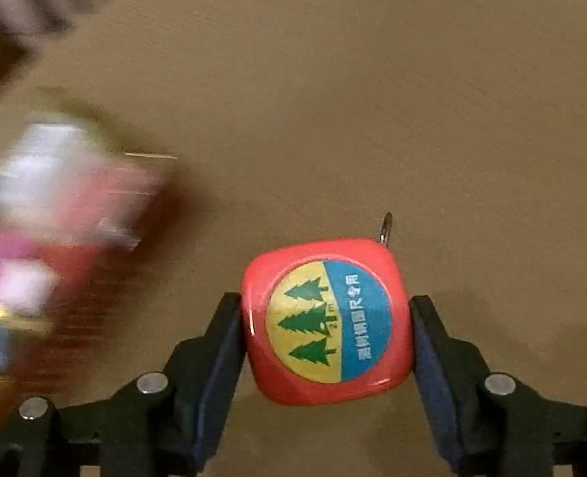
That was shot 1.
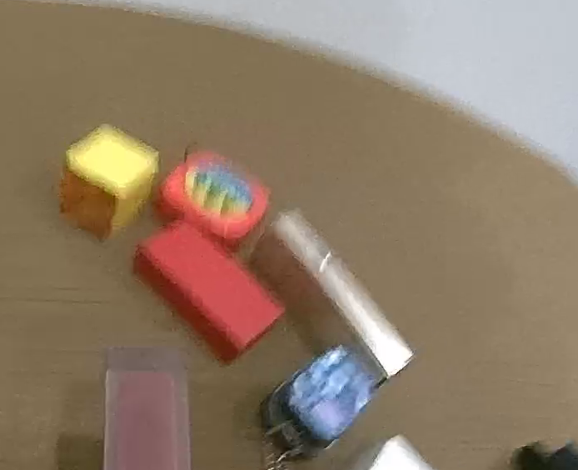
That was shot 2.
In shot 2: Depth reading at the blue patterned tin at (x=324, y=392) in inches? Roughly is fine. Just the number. 7
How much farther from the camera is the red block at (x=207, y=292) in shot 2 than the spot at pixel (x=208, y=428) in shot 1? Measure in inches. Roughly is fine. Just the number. 5
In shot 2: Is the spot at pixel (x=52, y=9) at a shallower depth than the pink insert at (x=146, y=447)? No.
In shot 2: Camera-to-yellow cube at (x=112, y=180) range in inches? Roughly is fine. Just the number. 8
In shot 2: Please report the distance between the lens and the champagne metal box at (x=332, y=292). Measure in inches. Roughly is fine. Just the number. 9
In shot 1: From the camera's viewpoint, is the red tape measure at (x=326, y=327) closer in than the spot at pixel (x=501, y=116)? Yes.
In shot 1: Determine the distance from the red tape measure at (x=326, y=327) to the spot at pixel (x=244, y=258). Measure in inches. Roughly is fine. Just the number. 5
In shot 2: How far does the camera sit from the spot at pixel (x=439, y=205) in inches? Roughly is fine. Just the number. 15
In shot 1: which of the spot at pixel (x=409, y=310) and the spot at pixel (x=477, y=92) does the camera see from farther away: spot at pixel (x=477, y=92)
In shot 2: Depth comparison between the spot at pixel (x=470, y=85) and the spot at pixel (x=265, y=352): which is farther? spot at pixel (x=470, y=85)
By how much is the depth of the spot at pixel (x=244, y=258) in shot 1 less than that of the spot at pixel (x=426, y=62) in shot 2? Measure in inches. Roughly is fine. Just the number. 10
